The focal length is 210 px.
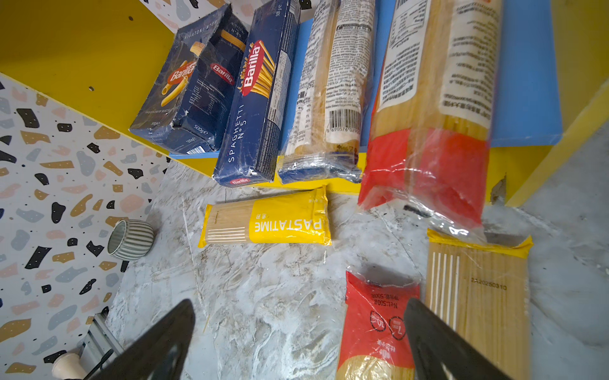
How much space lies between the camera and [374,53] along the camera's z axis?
0.695 feet

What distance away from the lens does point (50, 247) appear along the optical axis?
1.818 ft

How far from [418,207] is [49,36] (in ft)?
1.525

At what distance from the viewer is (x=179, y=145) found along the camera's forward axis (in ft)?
1.012

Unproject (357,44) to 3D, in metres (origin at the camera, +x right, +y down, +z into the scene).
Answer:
(0.055, -0.128, 0.202)

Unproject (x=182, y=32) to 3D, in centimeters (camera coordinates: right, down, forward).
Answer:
(-20.3, -25.3, 37.1)

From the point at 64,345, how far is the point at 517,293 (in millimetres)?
981

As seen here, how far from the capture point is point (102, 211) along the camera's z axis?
2.077 ft

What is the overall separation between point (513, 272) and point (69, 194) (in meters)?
0.911

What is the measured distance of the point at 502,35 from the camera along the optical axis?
16.2cm

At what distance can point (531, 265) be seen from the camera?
21.6 cm

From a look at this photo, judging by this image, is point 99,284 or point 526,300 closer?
point 526,300

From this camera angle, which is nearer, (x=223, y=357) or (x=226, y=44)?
(x=226, y=44)

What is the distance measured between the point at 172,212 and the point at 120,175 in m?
0.232

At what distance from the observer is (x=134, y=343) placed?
0.225ft

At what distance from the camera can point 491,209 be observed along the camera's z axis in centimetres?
24.7

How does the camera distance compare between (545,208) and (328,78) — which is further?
(545,208)

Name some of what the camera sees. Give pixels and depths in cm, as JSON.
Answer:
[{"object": "floor", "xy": [264, 288], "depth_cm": 36.6}, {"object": "blue board", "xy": [527, 83], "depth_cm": 14.6}]
